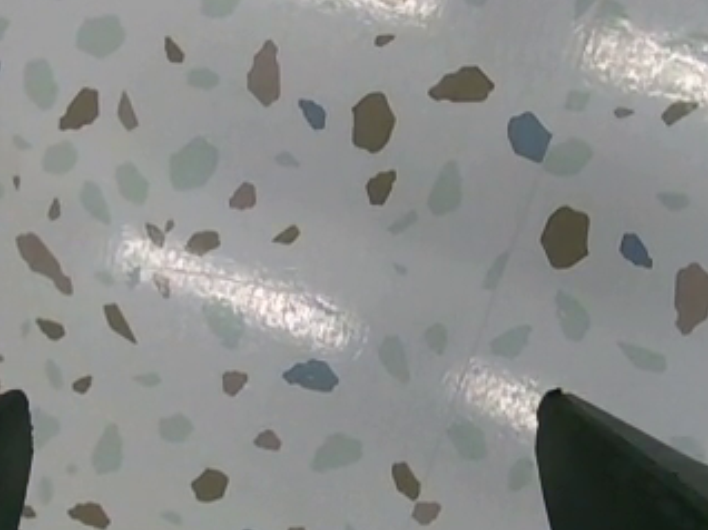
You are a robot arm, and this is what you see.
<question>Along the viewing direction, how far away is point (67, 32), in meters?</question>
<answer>0.316 m.</answer>
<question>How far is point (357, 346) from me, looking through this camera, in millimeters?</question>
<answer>298 mm.</answer>
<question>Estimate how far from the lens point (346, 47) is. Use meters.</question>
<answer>0.287 m.</answer>
